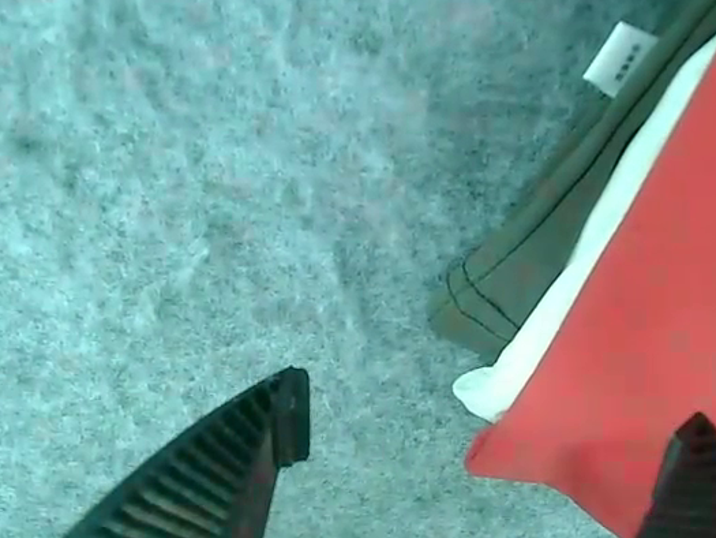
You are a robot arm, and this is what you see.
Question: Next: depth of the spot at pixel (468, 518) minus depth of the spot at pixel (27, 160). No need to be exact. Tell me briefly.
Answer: That's about 0.05 m.

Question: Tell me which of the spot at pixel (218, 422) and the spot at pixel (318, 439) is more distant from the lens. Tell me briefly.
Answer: Farther: the spot at pixel (318, 439)

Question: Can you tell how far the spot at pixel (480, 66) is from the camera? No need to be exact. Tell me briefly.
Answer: About 0.15 m from the camera.

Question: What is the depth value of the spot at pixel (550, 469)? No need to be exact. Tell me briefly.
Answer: 0.16 m from the camera.

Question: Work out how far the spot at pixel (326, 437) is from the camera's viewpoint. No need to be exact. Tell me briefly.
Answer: The depth is 0.20 m.

